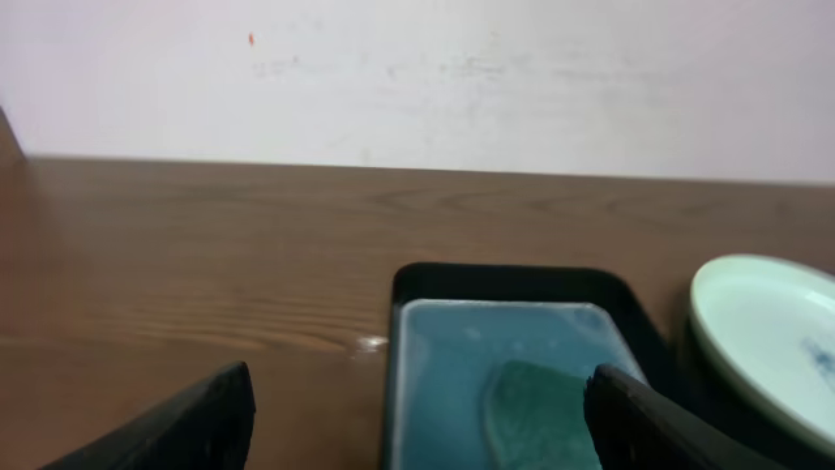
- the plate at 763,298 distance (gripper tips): 39.6 cm
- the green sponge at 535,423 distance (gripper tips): 17.5 cm
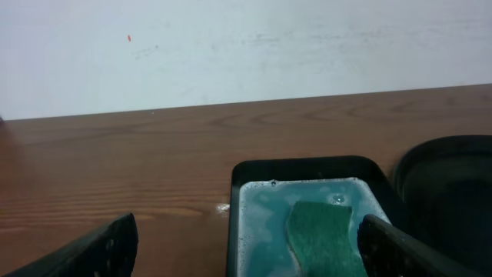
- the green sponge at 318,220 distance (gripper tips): 18.8 cm
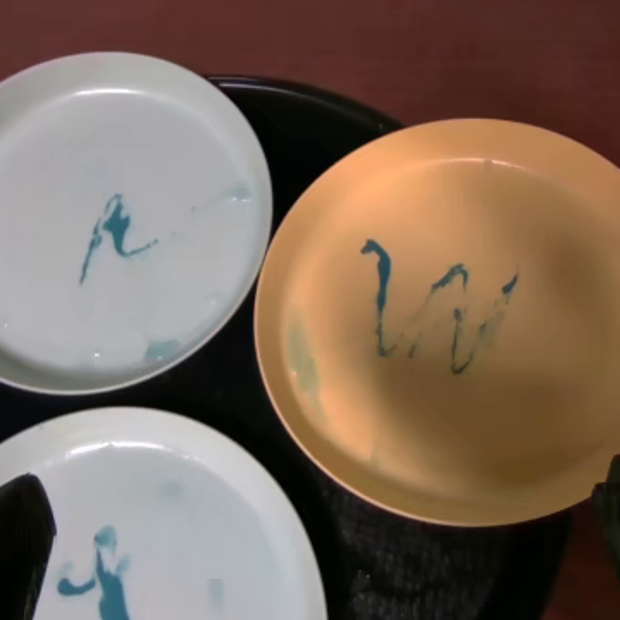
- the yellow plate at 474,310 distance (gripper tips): 18.6 cm
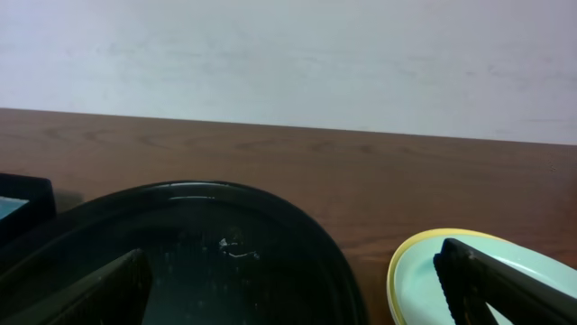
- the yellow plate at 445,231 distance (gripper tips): 28.3 cm
